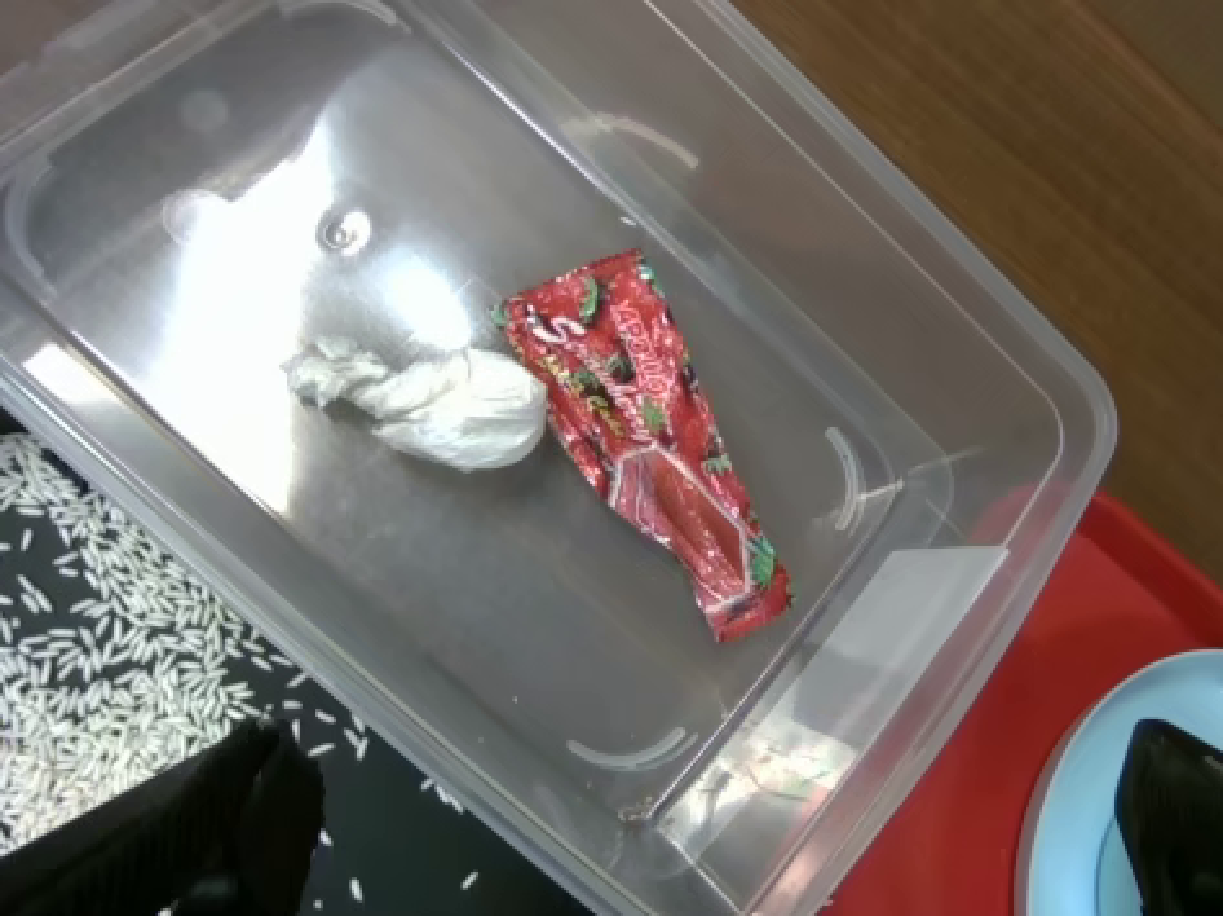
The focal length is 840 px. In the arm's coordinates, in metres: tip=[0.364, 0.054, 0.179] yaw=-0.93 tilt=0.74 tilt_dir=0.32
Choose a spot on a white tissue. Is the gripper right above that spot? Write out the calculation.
White tissue: pixel (456, 410)
Spot straight below the gripper: (556, 701)
Error right in the picture ≈ -0.036 m
Error up in the picture ≈ 0.083 m
Picture right, in the arm's axes = (cos(yaw), sin(yaw)) = (cos(-0.93), sin(-0.93)) = (0.598, -0.802)
Picture up, in the arm's axes = (-sin(yaw), cos(yaw)) = (0.802, 0.598)
Move = error right × picture right + error up × picture up = -0.036 × (0.598, -0.802) + 0.083 × (0.802, 0.598) = (0.045, 0.079) m
Goal = tip + move = (0.364, 0.054) + (0.045, 0.079) = (0.409, 0.133) m
Distance to move = √(0.045² + 0.079²) = 0.091 m
Lined up (within 0.02 m)? 0.091 ≥ 0.02, so no
